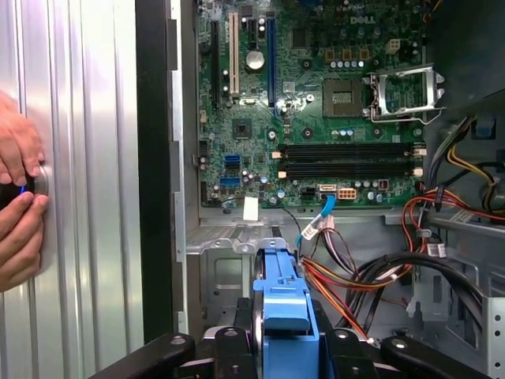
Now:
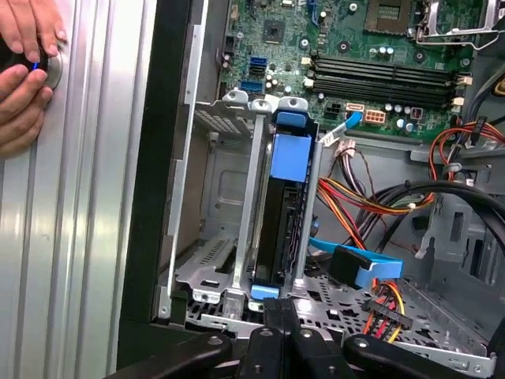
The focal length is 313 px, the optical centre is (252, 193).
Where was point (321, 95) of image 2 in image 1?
[295, 182]
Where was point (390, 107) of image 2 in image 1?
[359, 184]
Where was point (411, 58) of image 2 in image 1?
[370, 134]
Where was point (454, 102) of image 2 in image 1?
[415, 172]
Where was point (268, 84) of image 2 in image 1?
[245, 179]
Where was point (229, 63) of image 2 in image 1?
[205, 164]
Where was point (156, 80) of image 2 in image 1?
[148, 248]
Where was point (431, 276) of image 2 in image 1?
[423, 328]
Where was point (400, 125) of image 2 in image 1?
[371, 197]
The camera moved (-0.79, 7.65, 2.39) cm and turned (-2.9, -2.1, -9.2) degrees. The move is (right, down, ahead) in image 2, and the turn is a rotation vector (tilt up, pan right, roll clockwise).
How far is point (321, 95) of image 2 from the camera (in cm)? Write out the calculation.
Same point in image 1: (295, 182)
Lens distortion: small
Without the rotation = (295, 182) rotated by (2.9, 2.1, 9.2) degrees = (309, 174)
Disparity in y = 174 - 95 = 79 px
Pixels from centre = 174 - 193 = -19 px
Depth = (focal length * move down - pixels from centre * move ahead) / disparity = (313 * 7.65 - (-19) * 2.39) / 79 = (2394.45 - (-45.41)) / 79 = 2439.86 / 79 = 30.9 cm
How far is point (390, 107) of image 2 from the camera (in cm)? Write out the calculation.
Same point in image 1: (359, 184)
Lens distortion: small
Without the rotation = (359, 184) rotated by (2.9, 2.1, 9.2) degrees = (373, 186)
Disparity in y = 186 - 107 = 79 px
Pixels from centre = 186 - 193 = -7 px
Depth = (focal length * move down - pixels from centre * move ahead) / disparity = (313 * 7.65 - (-7) * 2.39) / 79 = (2394.45 - (-16.73)) / 79 = 2411.18 / 79 = 30.5 cm
